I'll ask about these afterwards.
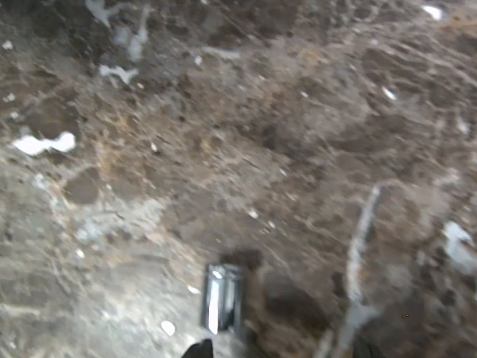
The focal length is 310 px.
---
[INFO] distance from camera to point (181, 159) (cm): 13.7
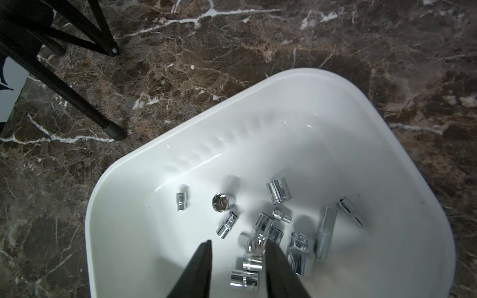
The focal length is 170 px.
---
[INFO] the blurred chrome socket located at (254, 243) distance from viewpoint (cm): 17.0
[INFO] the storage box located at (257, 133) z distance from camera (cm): 18.5
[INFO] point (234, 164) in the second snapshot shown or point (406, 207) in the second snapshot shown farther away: point (234, 164) in the second snapshot shown
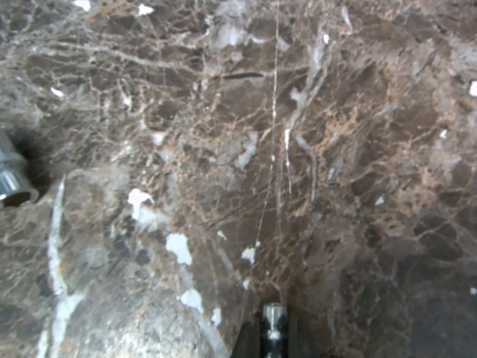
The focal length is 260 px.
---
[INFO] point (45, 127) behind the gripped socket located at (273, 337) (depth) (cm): 2.9
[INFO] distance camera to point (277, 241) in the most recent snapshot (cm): 10.3
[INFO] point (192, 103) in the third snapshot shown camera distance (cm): 11.6
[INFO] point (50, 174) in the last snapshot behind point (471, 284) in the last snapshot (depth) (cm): 3.0
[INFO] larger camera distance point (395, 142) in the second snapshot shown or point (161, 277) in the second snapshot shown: point (161, 277) in the second snapshot shown
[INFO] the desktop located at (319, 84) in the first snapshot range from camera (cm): 13.0
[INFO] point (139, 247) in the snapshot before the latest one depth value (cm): 17.0
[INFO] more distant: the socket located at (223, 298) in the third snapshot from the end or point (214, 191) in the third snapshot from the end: point (214, 191) in the third snapshot from the end
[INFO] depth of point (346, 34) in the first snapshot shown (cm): 13.1
